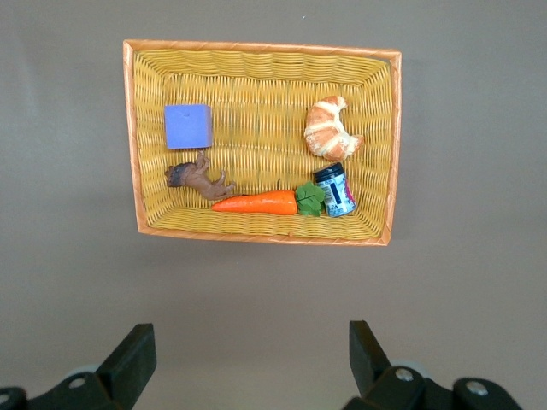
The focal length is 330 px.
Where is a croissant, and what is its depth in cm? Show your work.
Location: (329, 141)
Opposite edges: (316, 102), (344, 159)
Size in the image = √((344 - 316)² + (159 - 102)²) = 64 px
Actual size ≈ 9.7 cm
Depth = focal length × actual size / size in the image = 330 × 9.7 / 64 = 50.0 cm
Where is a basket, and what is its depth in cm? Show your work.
Location: (259, 89)
Opposite edges: (129, 139), (398, 147)
Size in the image = √((398 - 129)² + (147 - 139)²) = 269 px
Actual size ≈ 39.3 cm
Depth = focal length × actual size / size in the image = 330 × 39.3 / 269 = 48.2 cm
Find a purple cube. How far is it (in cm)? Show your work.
Location: (189, 123)
Opposite edges: (165, 127), (211, 125)
Size in the image = √((211 - 165)² + (127 - 125)²) = 46 px
Actual size ≈ 6.7 cm
Depth = focal length × actual size / size in the image = 330 × 6.7 / 46 = 48.1 cm
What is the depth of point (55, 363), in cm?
61.2
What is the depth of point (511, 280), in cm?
57.3
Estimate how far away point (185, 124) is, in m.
0.482
